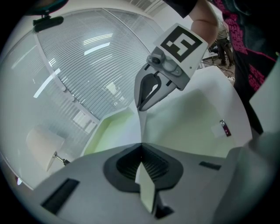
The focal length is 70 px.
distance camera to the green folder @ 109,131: 33.0cm.
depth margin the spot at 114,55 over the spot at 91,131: 9.1cm.
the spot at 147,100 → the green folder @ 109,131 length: 29.6cm.
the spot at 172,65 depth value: 10.3cm.
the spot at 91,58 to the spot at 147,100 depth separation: 21.6cm.
